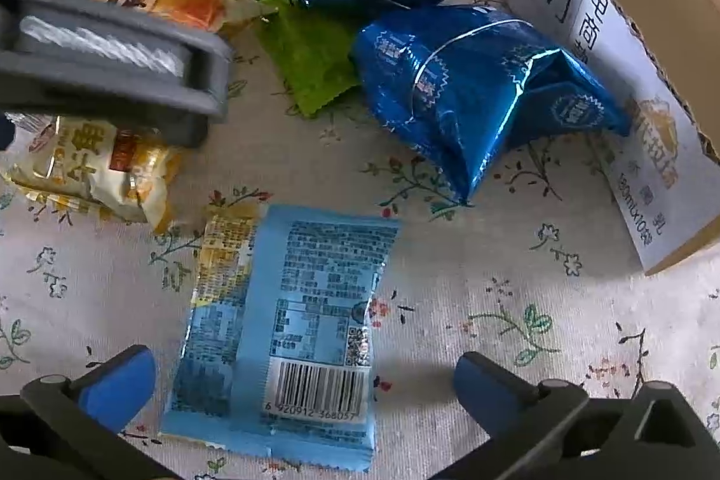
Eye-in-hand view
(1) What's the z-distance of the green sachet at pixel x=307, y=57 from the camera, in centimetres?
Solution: 19.4 centimetres
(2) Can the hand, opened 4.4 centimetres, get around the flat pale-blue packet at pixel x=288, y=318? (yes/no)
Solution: no
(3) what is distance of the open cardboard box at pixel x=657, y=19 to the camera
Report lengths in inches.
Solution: 8.0 inches
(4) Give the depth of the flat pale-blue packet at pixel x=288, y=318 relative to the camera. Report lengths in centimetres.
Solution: 15.3 centimetres
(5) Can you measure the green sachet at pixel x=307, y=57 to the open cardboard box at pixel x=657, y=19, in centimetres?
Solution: 22.1 centimetres
